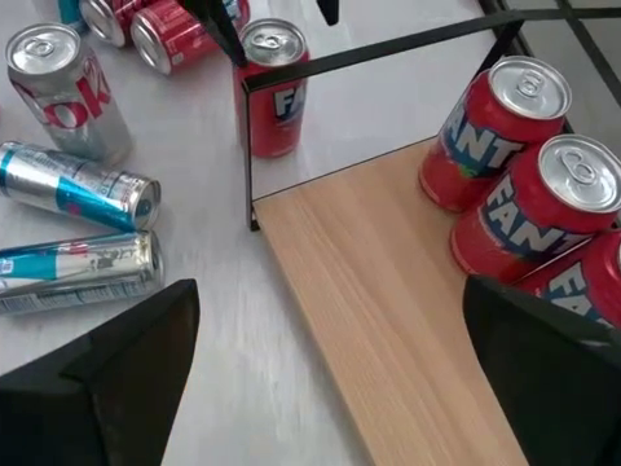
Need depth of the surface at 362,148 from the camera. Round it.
45 cm from the camera.
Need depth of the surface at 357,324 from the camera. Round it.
32 cm from the camera.
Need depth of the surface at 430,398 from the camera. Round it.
31 cm from the camera.
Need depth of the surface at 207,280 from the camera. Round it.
37 cm from the camera.
